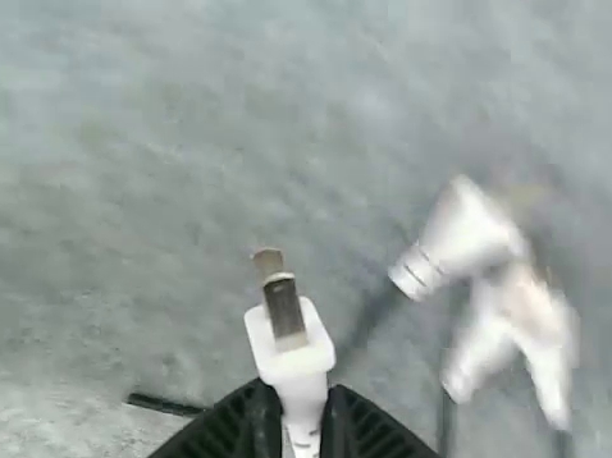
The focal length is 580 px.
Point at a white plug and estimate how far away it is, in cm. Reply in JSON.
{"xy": [470, 233], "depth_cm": 16.7}
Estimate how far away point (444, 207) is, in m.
0.178
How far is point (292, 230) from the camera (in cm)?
18.6
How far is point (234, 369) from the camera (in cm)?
21.1
